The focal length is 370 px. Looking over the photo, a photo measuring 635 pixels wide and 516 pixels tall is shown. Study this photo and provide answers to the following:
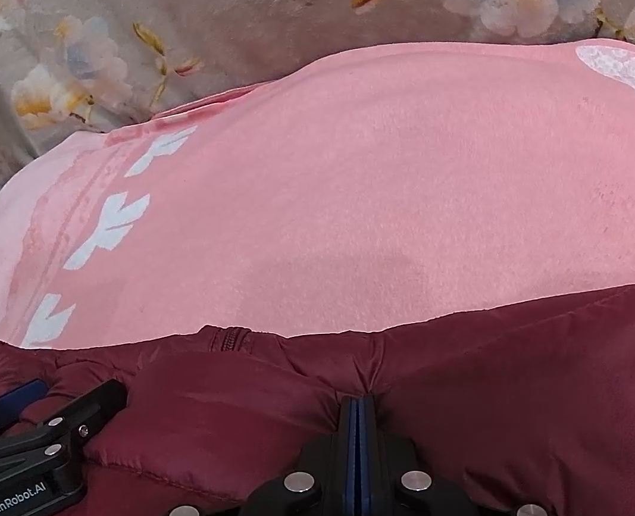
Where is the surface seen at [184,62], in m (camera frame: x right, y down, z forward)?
(-0.191, -0.281, 0.445)

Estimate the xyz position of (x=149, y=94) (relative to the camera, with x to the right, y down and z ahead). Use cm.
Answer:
(-26.2, -26.0, 49.2)

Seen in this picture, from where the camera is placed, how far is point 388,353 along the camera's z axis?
0.13 metres

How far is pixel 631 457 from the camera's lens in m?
0.06

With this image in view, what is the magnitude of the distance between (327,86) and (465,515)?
0.39 meters

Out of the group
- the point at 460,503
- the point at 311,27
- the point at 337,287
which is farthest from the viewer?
the point at 311,27

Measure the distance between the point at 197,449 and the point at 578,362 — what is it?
12.9 centimetres

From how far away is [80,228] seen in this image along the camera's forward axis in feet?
1.28

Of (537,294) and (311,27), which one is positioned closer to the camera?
(537,294)

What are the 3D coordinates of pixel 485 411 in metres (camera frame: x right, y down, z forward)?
(0.050, 0.045, 0.094)

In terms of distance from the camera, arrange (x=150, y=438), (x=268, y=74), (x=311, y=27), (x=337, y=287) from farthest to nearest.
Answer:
(x=268, y=74), (x=311, y=27), (x=337, y=287), (x=150, y=438)

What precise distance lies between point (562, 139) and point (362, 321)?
0.19 m

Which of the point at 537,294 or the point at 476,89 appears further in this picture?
the point at 476,89

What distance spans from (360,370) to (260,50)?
44.7cm

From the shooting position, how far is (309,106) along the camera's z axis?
34.9 cm

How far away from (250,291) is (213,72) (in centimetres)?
39.7

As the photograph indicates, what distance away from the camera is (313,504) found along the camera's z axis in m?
0.07

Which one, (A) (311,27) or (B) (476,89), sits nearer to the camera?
(B) (476,89)

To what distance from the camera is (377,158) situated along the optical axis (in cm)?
25.8

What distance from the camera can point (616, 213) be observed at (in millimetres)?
148

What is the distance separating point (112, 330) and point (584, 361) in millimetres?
273

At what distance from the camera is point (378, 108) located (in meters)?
0.30

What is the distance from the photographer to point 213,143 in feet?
1.28
